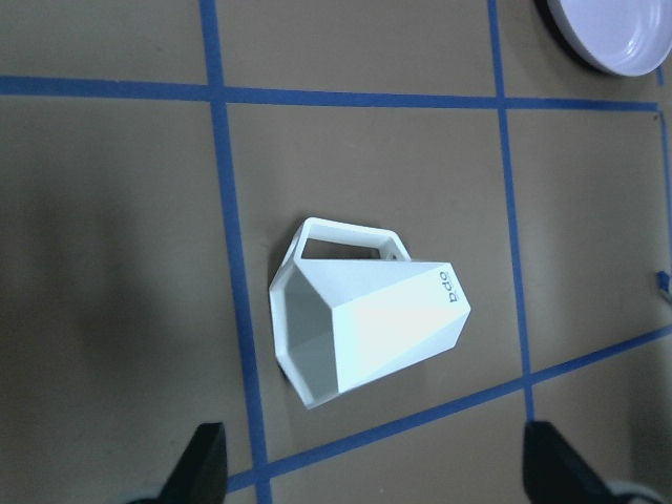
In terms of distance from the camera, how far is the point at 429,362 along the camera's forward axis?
37.0 cm

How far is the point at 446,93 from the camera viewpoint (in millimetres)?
386

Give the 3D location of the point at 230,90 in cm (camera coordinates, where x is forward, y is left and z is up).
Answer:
(29.0, 6.6, 9.6)

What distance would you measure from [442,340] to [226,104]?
191 millimetres

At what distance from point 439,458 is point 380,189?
0.691 feet

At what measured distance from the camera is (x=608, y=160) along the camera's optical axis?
0.509 m

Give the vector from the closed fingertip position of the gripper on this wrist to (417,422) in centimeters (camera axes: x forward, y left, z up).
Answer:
(20.2, -4.5, -6.9)

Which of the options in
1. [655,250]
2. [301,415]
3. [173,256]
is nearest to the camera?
[173,256]

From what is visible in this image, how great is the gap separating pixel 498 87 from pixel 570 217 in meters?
0.149

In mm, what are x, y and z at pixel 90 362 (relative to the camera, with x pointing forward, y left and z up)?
(249, 128, -57)

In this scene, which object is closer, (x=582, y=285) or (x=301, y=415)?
(x=301, y=415)

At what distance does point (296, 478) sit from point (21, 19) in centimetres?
29.6

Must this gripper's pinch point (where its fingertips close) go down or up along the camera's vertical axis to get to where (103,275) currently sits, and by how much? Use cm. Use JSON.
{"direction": "up", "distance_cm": 4.6}

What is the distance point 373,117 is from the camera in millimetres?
346

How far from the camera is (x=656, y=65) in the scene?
0.494 metres

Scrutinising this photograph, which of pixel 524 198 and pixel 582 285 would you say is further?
pixel 582 285

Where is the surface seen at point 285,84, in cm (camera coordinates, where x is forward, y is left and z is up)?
(30.9, 3.5, 10.6)

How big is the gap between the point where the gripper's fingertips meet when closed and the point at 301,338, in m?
0.118

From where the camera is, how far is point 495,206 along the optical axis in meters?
0.413

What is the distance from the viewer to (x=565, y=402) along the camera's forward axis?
0.460 meters

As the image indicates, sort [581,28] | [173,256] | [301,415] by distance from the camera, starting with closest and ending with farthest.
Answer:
1. [173,256]
2. [301,415]
3. [581,28]

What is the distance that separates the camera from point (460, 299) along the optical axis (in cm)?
29.5

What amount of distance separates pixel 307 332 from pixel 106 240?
4.58 inches

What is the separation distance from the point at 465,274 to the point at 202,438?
0.296 meters

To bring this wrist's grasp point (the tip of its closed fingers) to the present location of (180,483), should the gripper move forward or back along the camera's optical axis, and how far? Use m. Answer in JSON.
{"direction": "back", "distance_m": 0.048}

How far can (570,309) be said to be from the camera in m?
0.468

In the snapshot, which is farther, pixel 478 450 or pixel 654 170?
pixel 654 170
